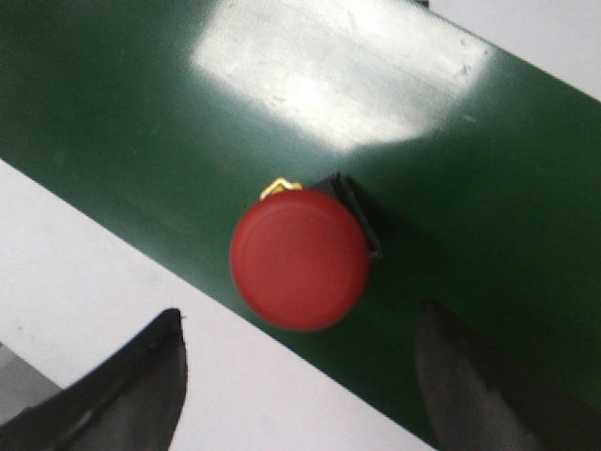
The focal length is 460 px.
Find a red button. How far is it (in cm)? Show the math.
Location: (299, 253)
Edges: (299, 191), (299, 330)
Size in pixels = 330 - 191 = 139 px
Physical size ≈ 3.9 cm
Distance = focal length · physical size / size in pixels = 460 · 3.9 / 139 = 12.9 cm
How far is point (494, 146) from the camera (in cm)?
17.9
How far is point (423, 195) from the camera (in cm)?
18.7
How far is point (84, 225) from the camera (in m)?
0.300
